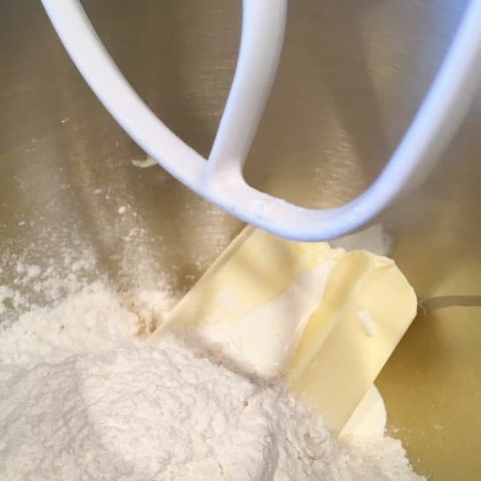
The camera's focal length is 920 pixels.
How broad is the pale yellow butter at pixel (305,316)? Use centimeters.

6.8 cm.

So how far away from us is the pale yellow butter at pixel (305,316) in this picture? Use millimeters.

307 mm.

